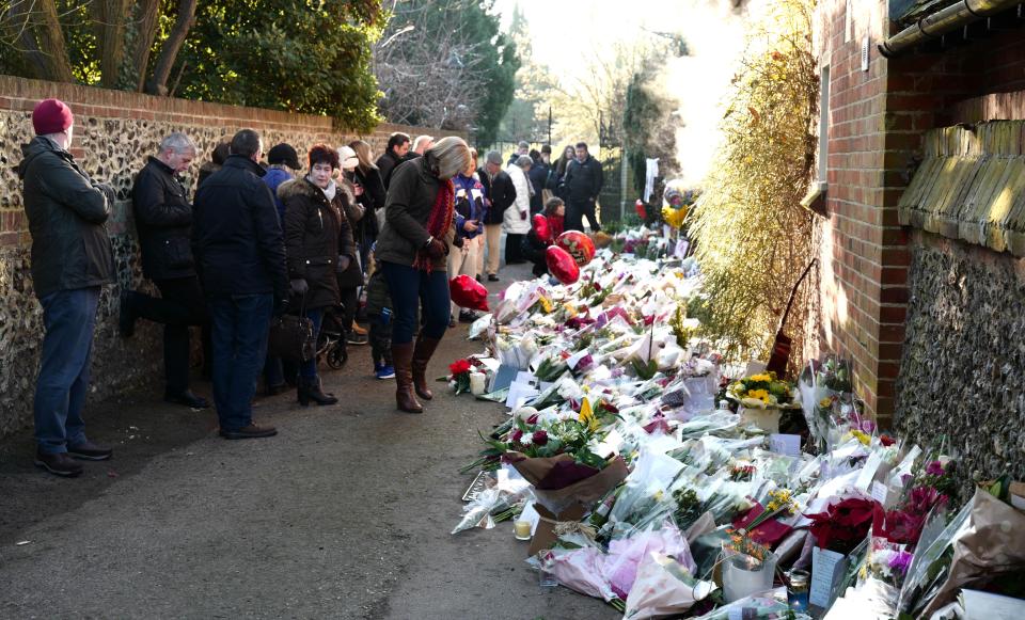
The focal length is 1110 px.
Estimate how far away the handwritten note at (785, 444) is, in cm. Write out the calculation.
Edge pixels: (768, 443), (801, 445)
Real span ≈ 17.3 cm
Apparent span = √((801 - 768)² + (445 - 443)²) = 33 px
Depth = focal length · real span / apparent span = 1110 · 17.3 / 33 = 581.9 cm
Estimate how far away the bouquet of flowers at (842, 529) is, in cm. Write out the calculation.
Edge pixels: (806, 517), (875, 517)
Real span ≈ 26.8 cm
Apparent span = 875 - 806 = 69 px
Depth = focal length · real span / apparent span = 1110 · 26.8 / 69 = 431.1 cm
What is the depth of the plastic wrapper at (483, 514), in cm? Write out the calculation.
Edge pixels: (450, 533), (508, 495)
Real span ≈ 38.3 cm
Apparent span = √((508 - 450)² + (533 - 495)²) = 69 px
Depth = focal length · real span / apparent span = 1110 · 38.3 / 69 = 616.1 cm
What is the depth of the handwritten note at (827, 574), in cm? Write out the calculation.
Edge pixels: (830, 550), (820, 608)
Real span ≈ 22.5 cm
Apparent span = √((830 - 820)² + (608 - 550)²) = 59 px
Depth = focal length · real span / apparent span = 1110 · 22.5 / 59 = 423.3 cm
